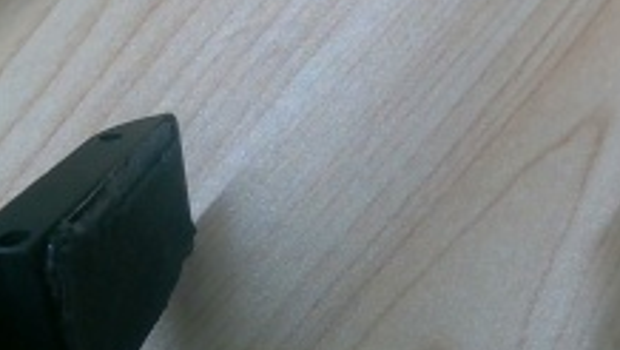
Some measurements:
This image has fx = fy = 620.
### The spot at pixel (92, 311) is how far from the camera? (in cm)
7.0 cm.

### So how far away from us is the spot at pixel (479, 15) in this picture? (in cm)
11.5 cm.

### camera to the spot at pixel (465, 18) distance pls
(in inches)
4.5 in.

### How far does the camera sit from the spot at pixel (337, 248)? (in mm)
101 mm.

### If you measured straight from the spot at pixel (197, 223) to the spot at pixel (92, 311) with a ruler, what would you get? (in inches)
1.4 in.

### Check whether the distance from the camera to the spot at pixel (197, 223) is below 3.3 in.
No.

